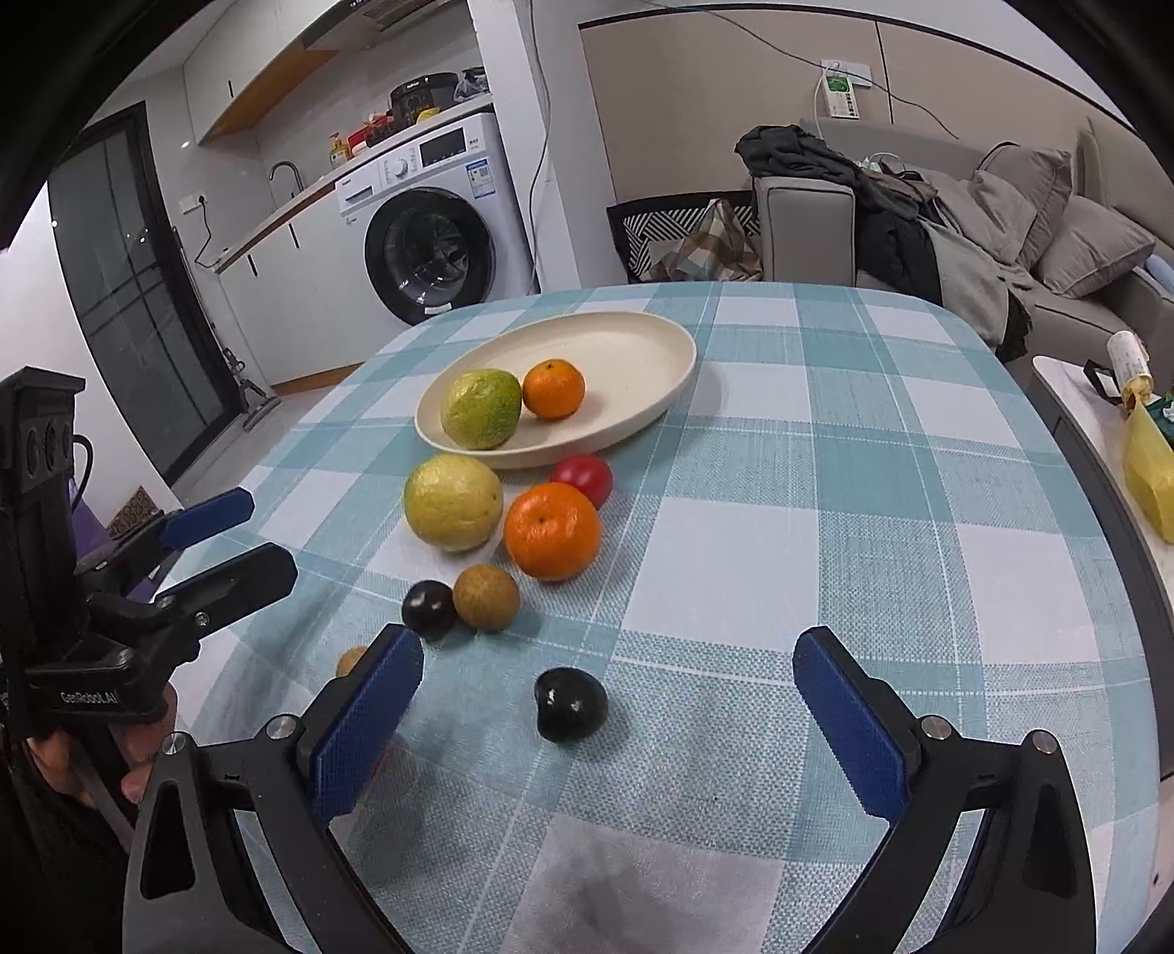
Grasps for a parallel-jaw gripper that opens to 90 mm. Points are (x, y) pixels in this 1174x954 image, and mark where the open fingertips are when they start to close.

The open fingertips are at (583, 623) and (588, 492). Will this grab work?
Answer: Yes

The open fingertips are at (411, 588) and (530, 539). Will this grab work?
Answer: No

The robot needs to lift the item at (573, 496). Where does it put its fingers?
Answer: [[495, 580], [626, 527]]

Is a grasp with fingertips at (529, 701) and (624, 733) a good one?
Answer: Yes

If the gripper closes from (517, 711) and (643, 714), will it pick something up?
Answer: Yes

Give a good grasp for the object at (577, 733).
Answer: [[519, 717], [641, 711]]

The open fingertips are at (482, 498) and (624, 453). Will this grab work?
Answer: No

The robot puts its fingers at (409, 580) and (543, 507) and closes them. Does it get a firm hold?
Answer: No

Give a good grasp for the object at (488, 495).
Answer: [[401, 545], [527, 493]]

